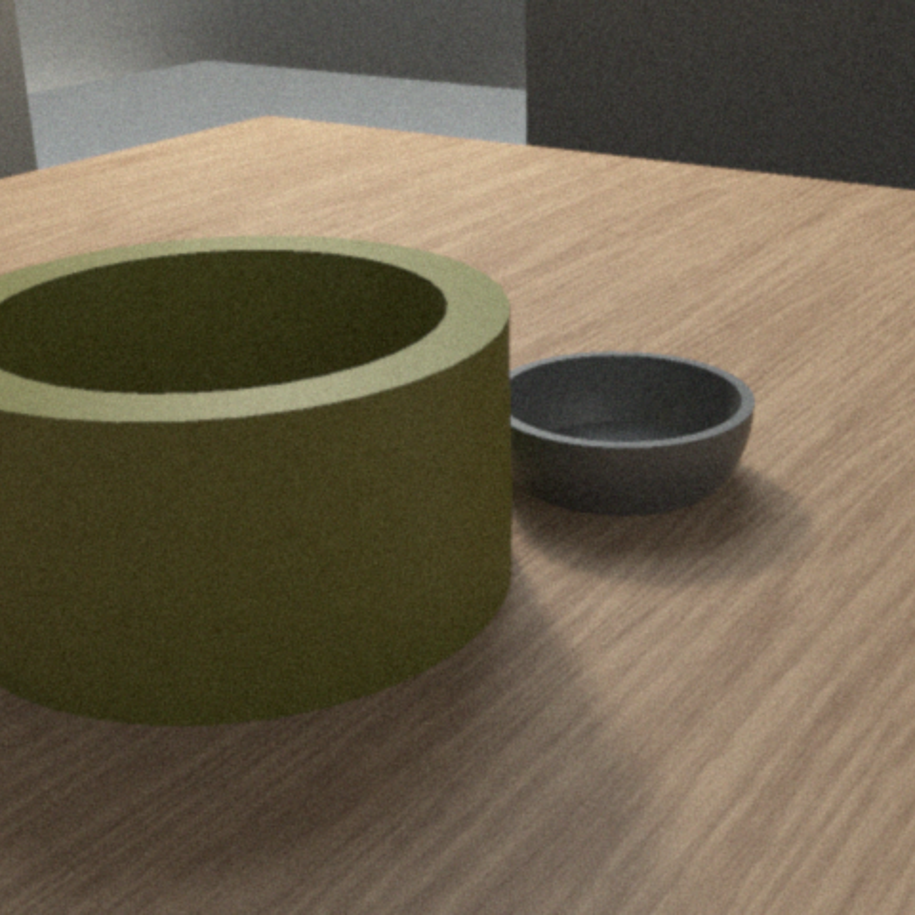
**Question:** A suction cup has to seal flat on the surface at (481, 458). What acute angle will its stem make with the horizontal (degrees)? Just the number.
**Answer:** 0

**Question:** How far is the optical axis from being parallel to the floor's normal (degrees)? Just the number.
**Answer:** 67

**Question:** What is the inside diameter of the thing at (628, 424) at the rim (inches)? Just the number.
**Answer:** 2

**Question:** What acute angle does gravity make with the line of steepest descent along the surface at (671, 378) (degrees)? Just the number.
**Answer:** 6

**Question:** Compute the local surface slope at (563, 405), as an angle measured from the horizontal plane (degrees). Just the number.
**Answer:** 70

